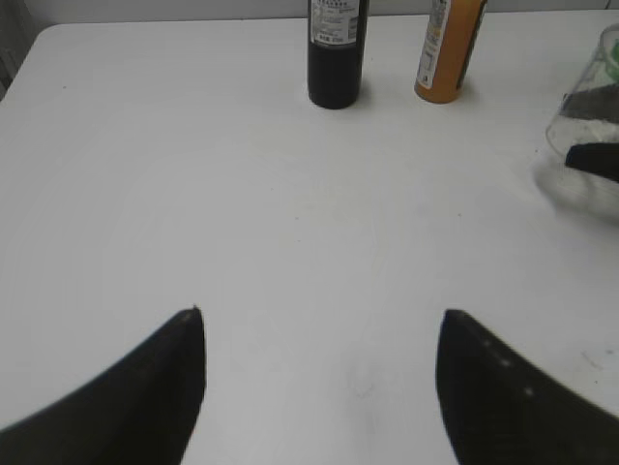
the wine bottle located at (337,48) alignment move from the tool axis: right by 20 millimetres; up by 65 millimetres
the juice located at (450,48) relative offset (hand frame): right by 133 millimetres; up by 64 millimetres; forward by 407 millimetres
